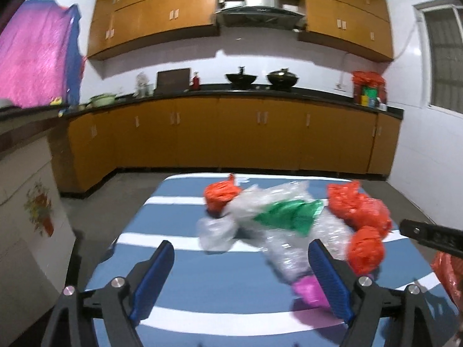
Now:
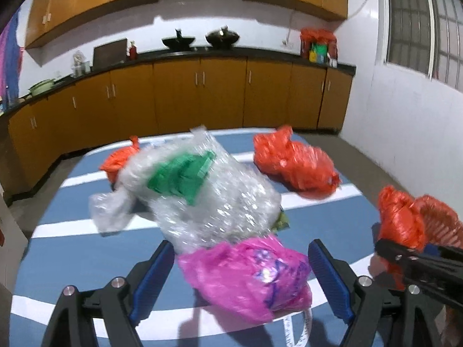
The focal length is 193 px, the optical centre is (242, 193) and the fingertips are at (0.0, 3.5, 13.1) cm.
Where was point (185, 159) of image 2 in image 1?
[298, 202]
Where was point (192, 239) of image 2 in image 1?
[300, 264]
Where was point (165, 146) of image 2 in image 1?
[274, 189]
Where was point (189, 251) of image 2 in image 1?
[297, 273]
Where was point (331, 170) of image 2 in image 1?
[387, 217]
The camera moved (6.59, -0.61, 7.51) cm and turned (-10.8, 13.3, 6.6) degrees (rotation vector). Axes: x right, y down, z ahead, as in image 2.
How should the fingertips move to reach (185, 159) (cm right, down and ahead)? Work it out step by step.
Same point in image 1: (298, 202)
Lens distortion: small
Without the rotation = (298, 202) rotated by (10.8, -13.3, -6.6) degrees = (251, 162)
Parallax in x = 251 - 185 = 66 px
Pixels from centre = 251 - 242 = 9 px
Depth = (focal length * move right - pixels from centre * move ahead) / parallax = (193 * 6.59 - 9 * 7.51) / 66 = (1271.87 - 67.59) / 66 = 1204.28 / 66 = 18.2 cm
Right of the camera ≈ -5.6 cm
Down from the camera ≈ -3.4 cm
Offset = (right, down, depth) - fingertips = (-5.6, -3.4, 18.2) - (0.0, 3.5, 13.1) = (-5.6, -6.9, 5.1) cm
Between the fingers? no
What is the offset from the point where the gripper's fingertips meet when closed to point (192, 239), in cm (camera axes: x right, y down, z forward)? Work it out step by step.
Same point in image 1: (300, 264)
Lens distortion: too large to triangulate
Estimated depth ≈ 15.4 cm
Right of the camera ≈ -4.1 cm
Down from the camera ≈ 3.9 cm
Offset = (right, down, depth) - fingertips = (-4.1, 3.9, 15.4) - (0.0, 3.5, 13.1) = (-4.1, 0.4, 2.3) cm
Between the fingers? no
